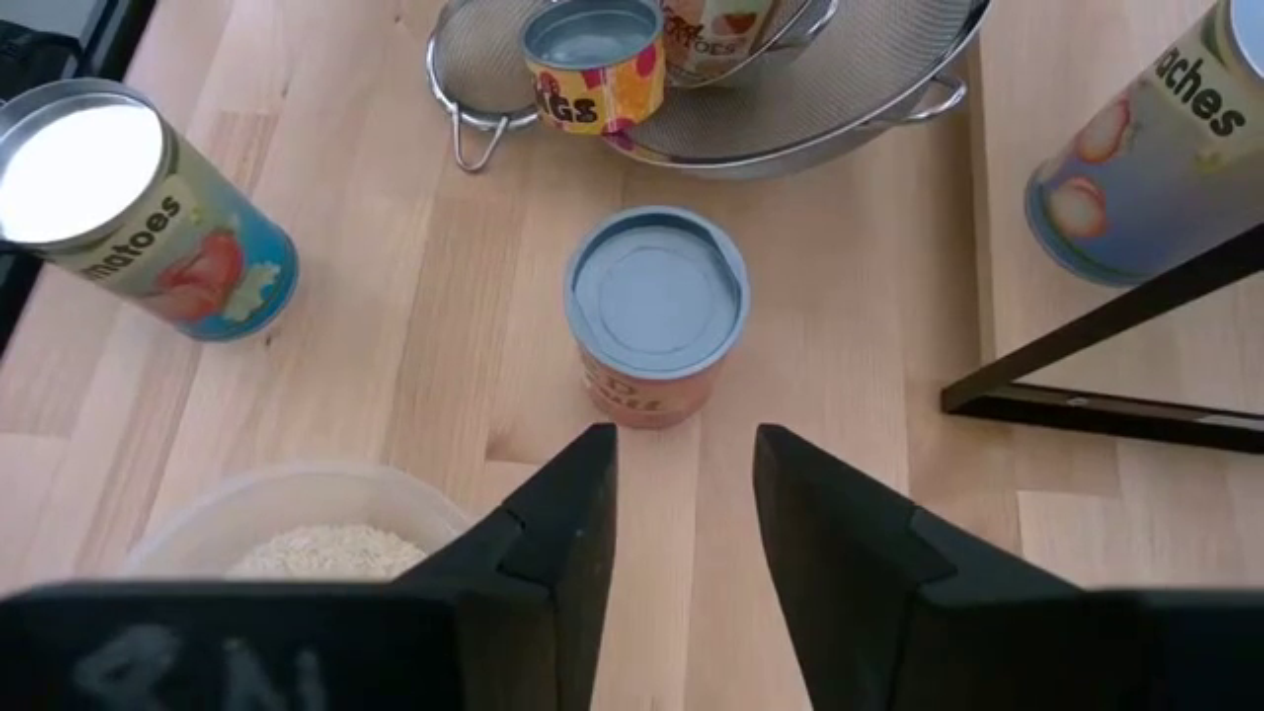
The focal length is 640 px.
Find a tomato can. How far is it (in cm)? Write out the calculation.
Location: (139, 208)
Endpoints: (103, 287), (177, 134)
Span in the image = √((177 - 103)² + (287 - 134)²) = 170 px
Real span ≈ 6.3 cm
Depth = focal length × real span / span in the image = 640 × 6.3 / 170 = 23.7 cm
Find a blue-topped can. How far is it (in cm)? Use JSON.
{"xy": [658, 316], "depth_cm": 22.1}
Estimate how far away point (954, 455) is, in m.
0.286
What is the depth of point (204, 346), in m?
0.300
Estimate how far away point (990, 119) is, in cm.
29.1
